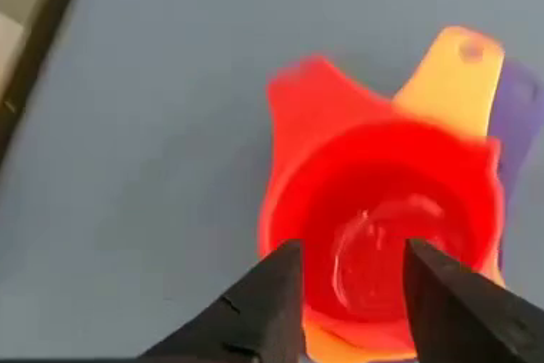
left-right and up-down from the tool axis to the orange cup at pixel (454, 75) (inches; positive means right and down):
1.4, -1.4
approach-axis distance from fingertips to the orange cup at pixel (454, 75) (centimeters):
7.0
